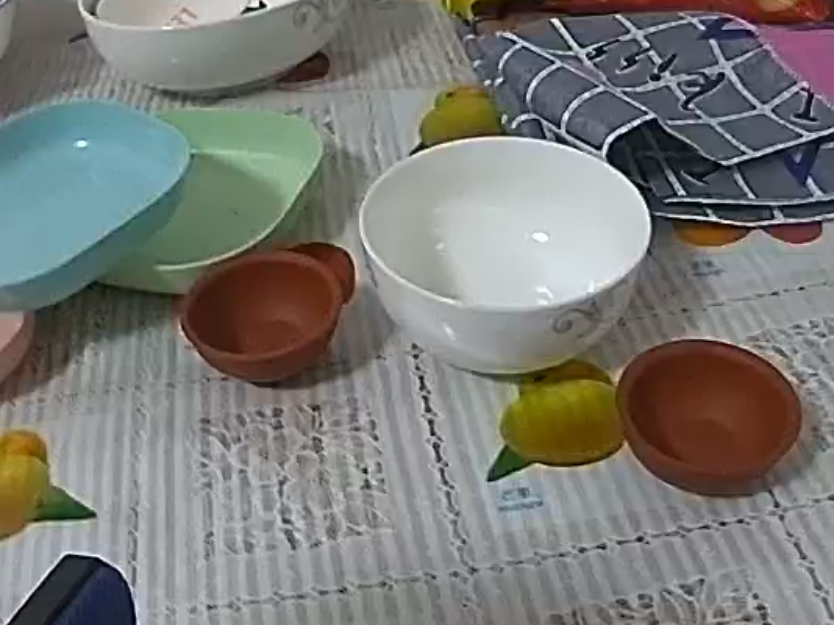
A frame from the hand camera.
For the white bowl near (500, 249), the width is 0.119 metres.
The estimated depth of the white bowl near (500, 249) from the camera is 0.452 metres.
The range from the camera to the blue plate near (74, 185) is 0.461 metres.
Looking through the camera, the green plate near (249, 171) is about 0.526 metres away.
